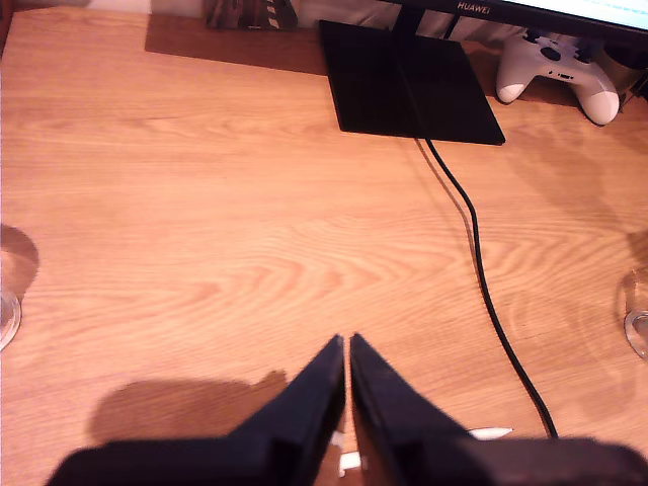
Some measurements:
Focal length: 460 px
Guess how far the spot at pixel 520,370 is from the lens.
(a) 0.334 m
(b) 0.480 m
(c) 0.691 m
a
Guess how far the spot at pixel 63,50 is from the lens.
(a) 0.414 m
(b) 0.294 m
a
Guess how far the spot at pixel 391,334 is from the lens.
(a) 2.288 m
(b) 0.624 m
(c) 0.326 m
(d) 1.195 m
c
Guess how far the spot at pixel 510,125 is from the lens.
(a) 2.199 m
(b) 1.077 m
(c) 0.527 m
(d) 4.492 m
c
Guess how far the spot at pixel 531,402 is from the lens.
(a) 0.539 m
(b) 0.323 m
b
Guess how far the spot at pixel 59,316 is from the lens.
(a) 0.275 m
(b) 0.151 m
a
